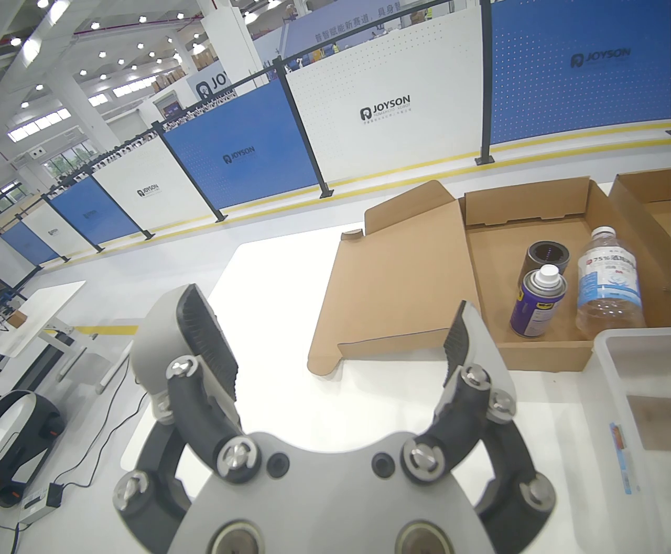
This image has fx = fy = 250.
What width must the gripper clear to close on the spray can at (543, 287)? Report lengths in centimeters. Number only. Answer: 4.4
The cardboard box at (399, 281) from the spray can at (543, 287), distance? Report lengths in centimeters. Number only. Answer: 19.7
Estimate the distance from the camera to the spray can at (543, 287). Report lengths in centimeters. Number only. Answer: 27.2
